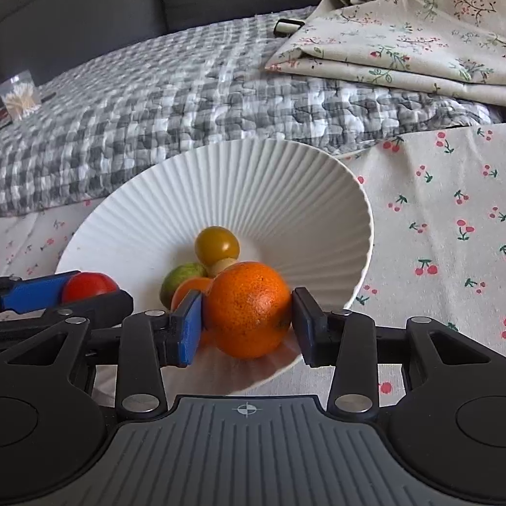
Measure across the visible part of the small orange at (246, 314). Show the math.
True span ≈ 3.6 cm
Edges: (246, 262), (246, 358)
Span in pixels = 358 - 262 = 96 px
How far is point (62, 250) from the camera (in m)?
0.322
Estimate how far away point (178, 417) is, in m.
0.054
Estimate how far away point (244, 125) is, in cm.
32.7
